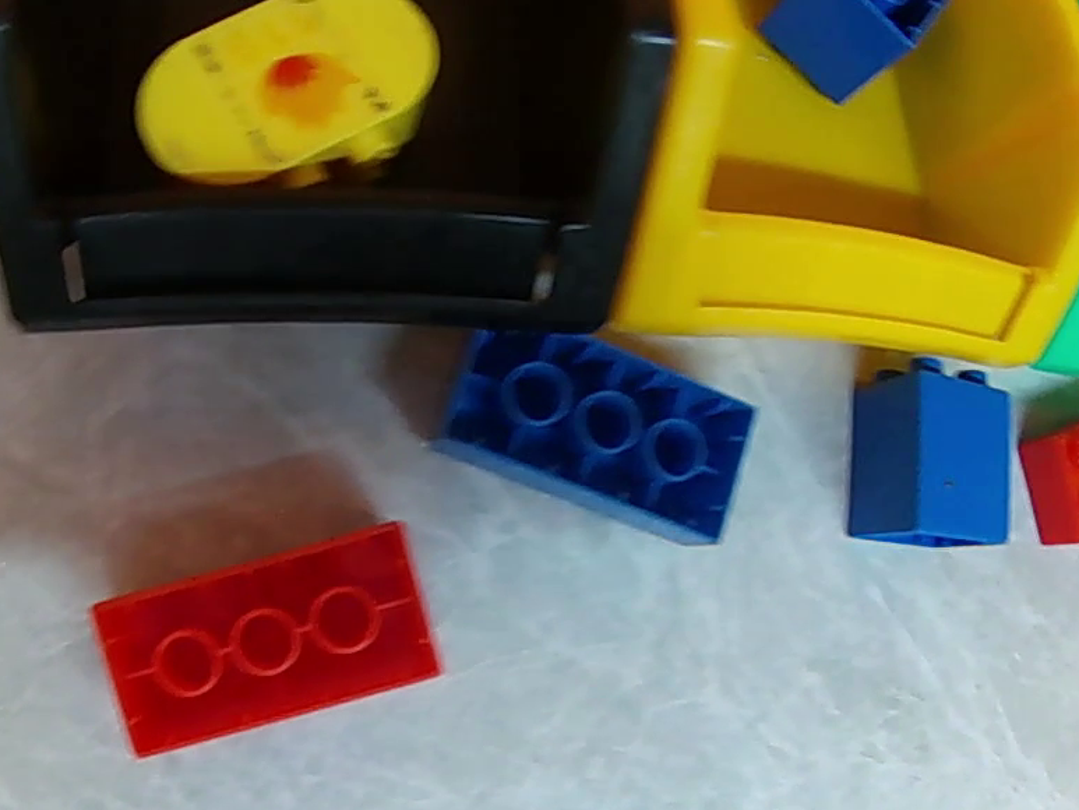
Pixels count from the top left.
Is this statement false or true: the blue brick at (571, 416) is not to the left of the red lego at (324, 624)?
True.
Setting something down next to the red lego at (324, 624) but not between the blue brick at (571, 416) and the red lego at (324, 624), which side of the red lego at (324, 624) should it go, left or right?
Left.
